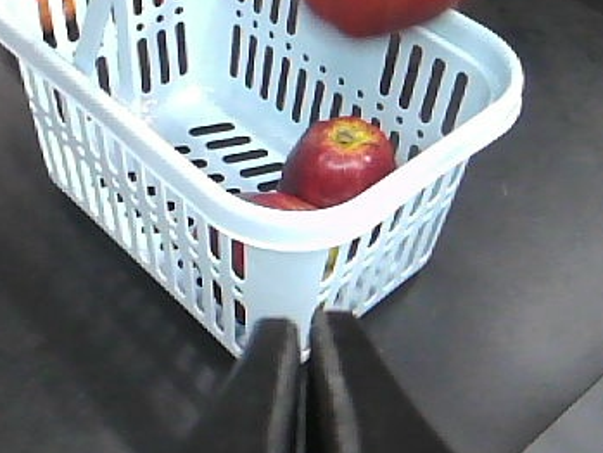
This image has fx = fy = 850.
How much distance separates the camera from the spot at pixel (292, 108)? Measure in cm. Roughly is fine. The depth is 58 cm.
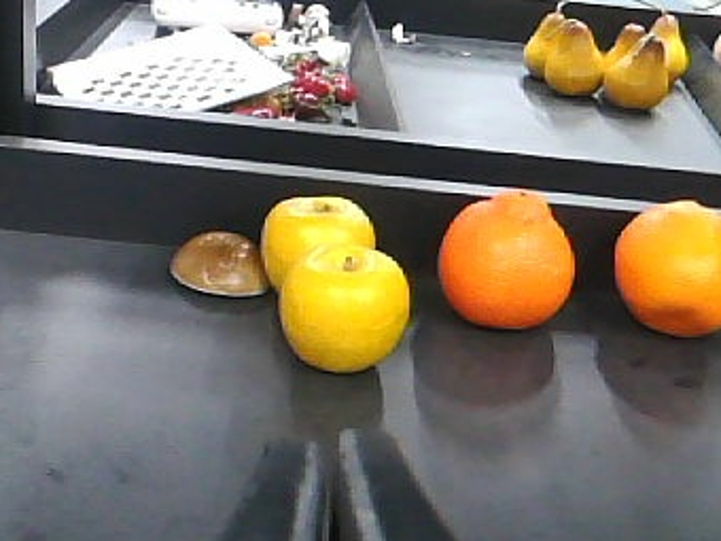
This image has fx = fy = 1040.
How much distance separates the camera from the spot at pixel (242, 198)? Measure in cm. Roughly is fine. The depth is 79 cm.
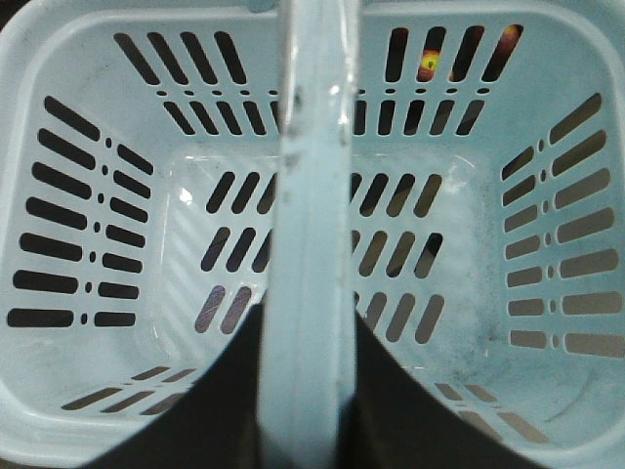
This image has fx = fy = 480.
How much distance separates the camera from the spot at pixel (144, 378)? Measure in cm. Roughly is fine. The depth is 28 cm.
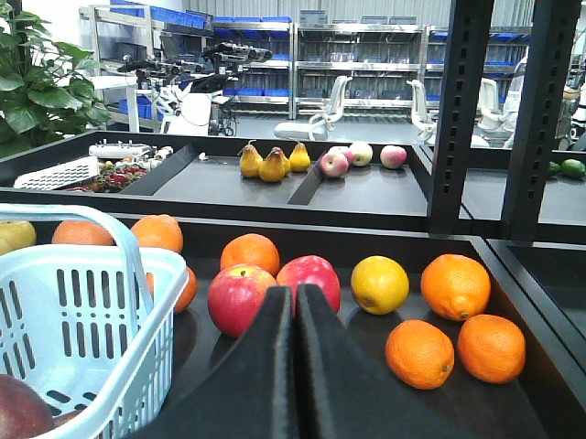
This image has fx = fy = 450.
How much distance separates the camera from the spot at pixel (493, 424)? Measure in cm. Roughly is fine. The depth is 47 cm.
